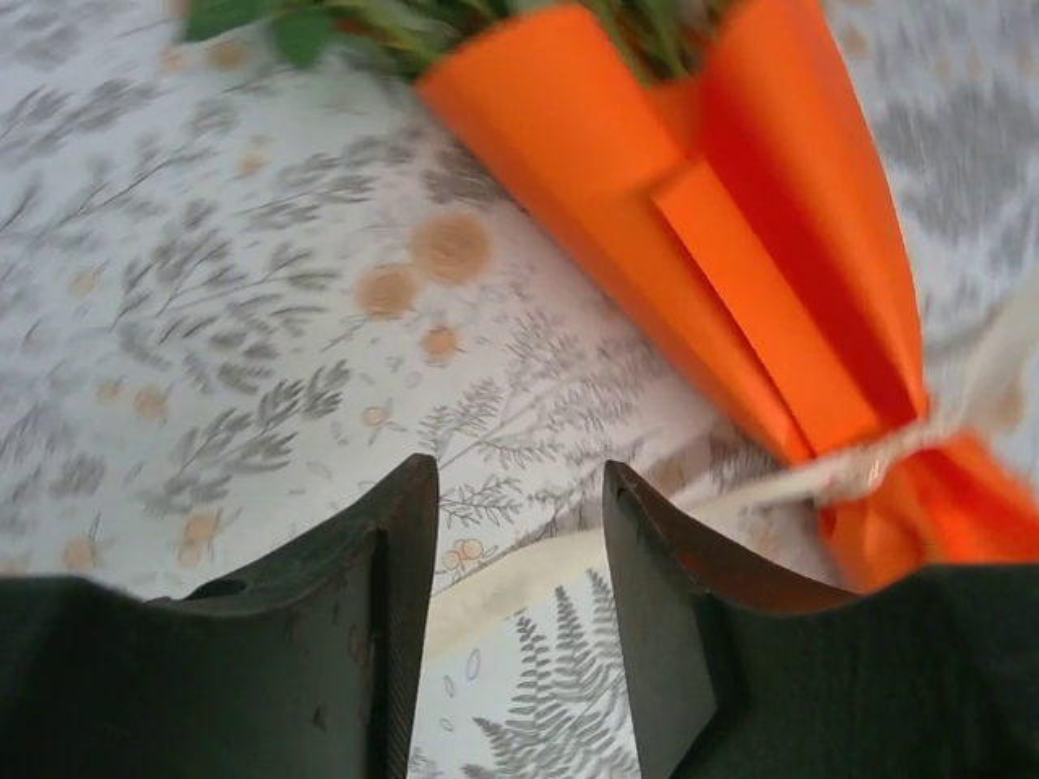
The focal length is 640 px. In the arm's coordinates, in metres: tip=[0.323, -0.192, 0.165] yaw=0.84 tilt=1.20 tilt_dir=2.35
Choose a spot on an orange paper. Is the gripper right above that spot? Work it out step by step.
Orange paper: at (719, 198)
Going straight down, the gripper lands at: (467, 535)
Error right in the picture ≈ 0.099 m
Error up in the picture ≈ 0.137 m
Picture right, in the arm's axes = (cos(yaw), sin(yaw)) = (cos(0.84), sin(0.84)) = (0.667, 0.745)
Picture up, in the arm's axes = (-sin(yaw), cos(yaw)) = (-0.745, 0.667)
Move = error right × picture right + error up × picture up = 0.099 × (0.667, 0.745) + 0.137 × (-0.745, 0.667) = (-0.036, 0.165) m
New position = tip + move = (0.323, -0.192) + (-0.036, 0.165) = (0.287, -0.027) m
Distance to move = √((-0.036)² + 0.165²) = 0.169 m
Lined up (within 0.02 m)? 0.169 ≥ 0.02, so no
